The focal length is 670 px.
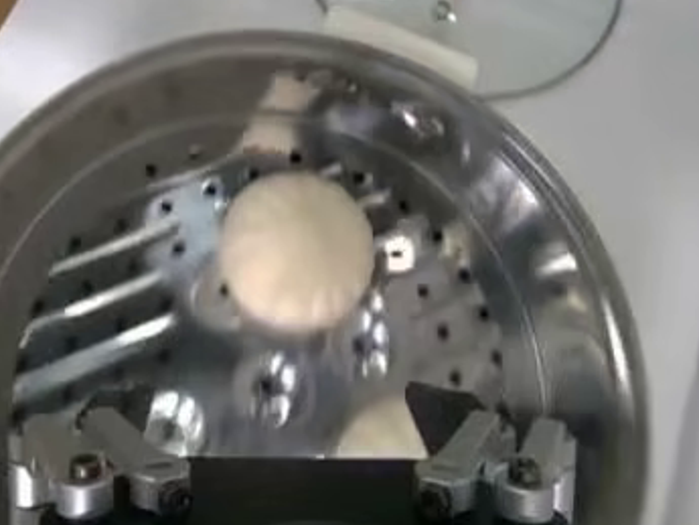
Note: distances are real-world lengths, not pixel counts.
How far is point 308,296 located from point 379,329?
5.7cm

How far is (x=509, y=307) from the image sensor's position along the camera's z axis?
1.160 feet

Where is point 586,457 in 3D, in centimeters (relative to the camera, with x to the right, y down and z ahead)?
(9.5, 7.9, 29.0)

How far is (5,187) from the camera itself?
0.869 feet

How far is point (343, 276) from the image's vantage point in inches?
11.94

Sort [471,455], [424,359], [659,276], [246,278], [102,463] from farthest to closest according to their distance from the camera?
[659,276] → [424,359] → [246,278] → [471,455] → [102,463]

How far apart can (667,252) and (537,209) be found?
0.31 metres

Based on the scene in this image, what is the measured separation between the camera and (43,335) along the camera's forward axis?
30.9 cm

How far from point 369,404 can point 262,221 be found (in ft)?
0.35

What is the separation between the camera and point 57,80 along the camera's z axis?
48.6 cm

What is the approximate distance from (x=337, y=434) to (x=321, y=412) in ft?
0.04

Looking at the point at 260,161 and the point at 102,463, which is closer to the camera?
the point at 102,463

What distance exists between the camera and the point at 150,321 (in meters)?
0.32

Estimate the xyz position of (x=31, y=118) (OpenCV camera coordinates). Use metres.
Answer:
(-0.132, -0.060, 0.258)

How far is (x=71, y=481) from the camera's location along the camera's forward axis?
14.0 cm

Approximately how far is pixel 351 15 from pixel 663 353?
37.2 centimetres

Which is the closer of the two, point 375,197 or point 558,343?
point 558,343

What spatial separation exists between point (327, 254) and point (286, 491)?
0.15 meters

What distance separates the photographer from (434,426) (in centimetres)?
19.7

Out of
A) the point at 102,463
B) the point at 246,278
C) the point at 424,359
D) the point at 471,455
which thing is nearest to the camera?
the point at 102,463

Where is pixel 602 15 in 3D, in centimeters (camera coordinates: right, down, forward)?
(21.3, -21.1, 59.3)

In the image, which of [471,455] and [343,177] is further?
[343,177]

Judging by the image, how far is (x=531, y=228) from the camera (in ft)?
1.05
